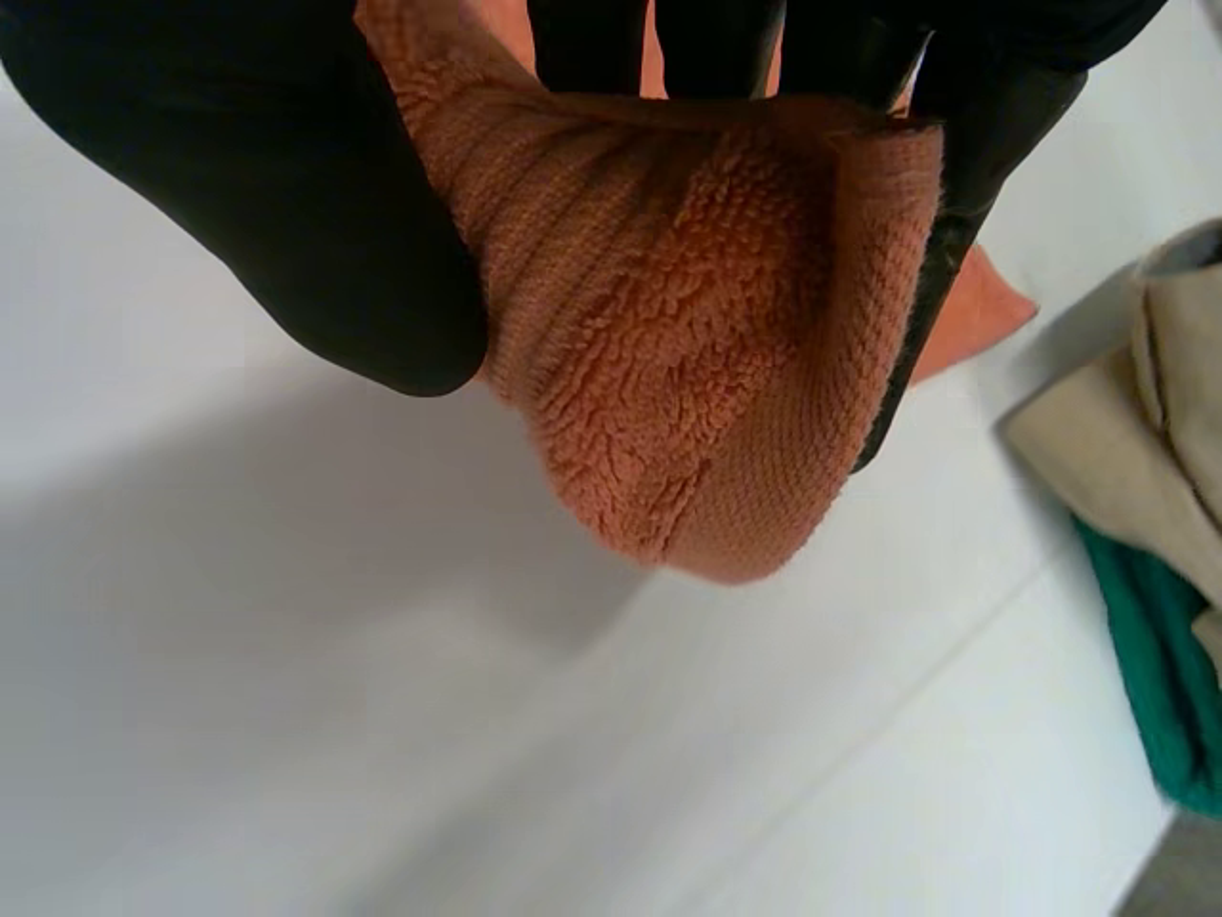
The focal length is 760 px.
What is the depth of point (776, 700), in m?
0.25
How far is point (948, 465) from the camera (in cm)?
31.1
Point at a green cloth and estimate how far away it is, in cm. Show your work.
Pixel: (1169, 677)
Edge pixels: (1124, 675), (1204, 651)
Apparent size = √((1204 - 1124)² + (675 - 651)²) = 84 px
True size ≈ 3.3 cm
Distance from the camera = focal length × true size / apparent size = 760 × 3.3 / 84 = 29.9 cm
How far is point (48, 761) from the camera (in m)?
0.16
